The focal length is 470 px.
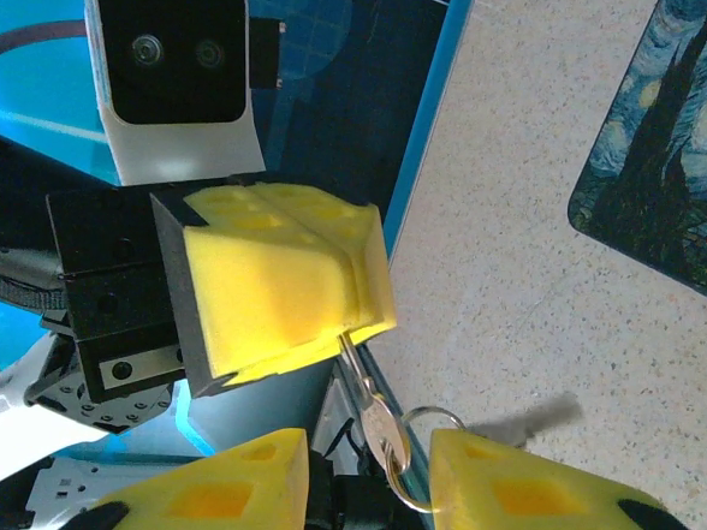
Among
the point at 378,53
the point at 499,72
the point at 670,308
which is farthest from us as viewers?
the point at 378,53

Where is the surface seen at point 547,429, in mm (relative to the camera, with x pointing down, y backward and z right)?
(115, -323, 136)

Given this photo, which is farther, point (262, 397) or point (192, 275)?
point (262, 397)

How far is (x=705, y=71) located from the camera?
0.183 m

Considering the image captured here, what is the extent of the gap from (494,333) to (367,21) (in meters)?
0.472

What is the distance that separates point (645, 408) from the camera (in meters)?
0.257

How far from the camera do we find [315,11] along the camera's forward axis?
62.8cm

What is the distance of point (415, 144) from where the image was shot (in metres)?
0.671

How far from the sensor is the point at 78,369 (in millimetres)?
244

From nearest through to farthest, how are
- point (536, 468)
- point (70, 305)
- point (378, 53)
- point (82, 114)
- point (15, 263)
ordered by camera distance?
point (536, 468), point (70, 305), point (15, 263), point (82, 114), point (378, 53)

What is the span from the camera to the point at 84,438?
286 mm

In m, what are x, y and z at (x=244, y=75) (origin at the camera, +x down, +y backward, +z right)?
(-0.062, -0.154, -0.035)

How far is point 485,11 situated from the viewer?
1.742 feet

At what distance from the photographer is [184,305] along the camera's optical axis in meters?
0.116

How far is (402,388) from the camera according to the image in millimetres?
549

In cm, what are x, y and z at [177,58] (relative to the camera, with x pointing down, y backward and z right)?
(-6.2, -14.2, -5.3)

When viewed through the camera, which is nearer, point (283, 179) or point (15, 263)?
point (283, 179)

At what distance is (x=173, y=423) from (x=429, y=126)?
2.015ft

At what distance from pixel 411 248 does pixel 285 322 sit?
1.676 feet

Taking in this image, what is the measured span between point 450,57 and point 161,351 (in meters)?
0.575

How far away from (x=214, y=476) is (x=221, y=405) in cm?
76.7

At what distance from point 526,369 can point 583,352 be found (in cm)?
5.8

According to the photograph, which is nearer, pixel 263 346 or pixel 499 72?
pixel 263 346
